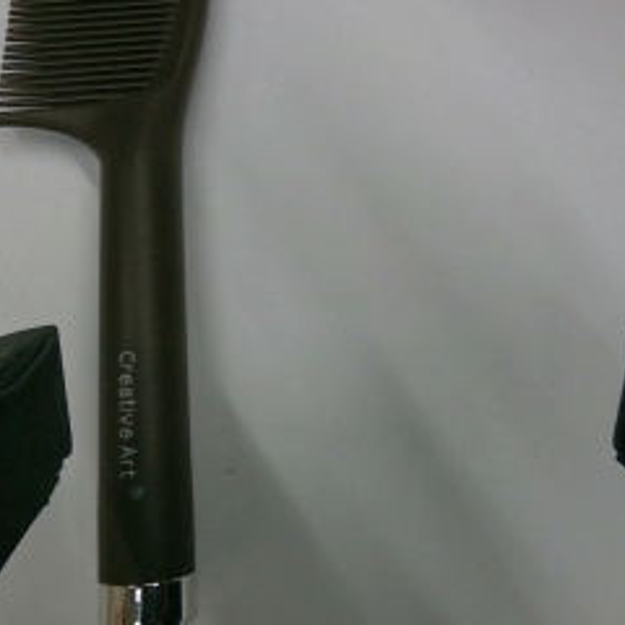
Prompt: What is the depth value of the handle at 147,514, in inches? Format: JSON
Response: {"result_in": 4.2}

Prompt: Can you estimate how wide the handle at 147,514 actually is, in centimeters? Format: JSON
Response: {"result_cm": 1.7}

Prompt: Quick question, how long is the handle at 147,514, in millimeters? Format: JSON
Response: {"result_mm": 94}

